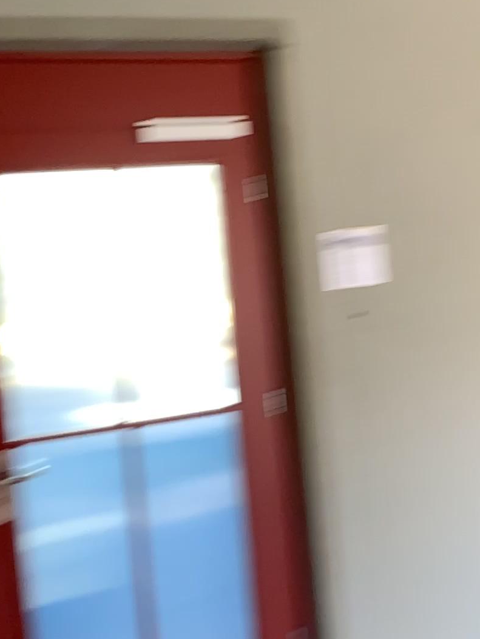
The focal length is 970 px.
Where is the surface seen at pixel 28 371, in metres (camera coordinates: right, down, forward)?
(-0.69, 0.17, 3.25)

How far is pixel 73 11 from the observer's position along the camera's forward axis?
10.5 feet

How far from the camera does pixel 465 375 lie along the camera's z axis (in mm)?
3672

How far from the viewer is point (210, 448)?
3452mm

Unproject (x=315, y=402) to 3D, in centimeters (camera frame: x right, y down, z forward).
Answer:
(27, 30, 349)

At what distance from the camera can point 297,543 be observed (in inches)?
140

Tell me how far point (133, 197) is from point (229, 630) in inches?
61.3

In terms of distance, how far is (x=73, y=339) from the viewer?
130 inches

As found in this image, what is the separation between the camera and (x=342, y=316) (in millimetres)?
3514

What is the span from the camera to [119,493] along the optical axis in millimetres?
3351

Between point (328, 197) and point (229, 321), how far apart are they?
22.6 inches

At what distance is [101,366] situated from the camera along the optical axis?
3.33 m

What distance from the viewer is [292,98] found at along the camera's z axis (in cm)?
344

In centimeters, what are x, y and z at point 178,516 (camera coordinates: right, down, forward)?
(-21, 68, 343)
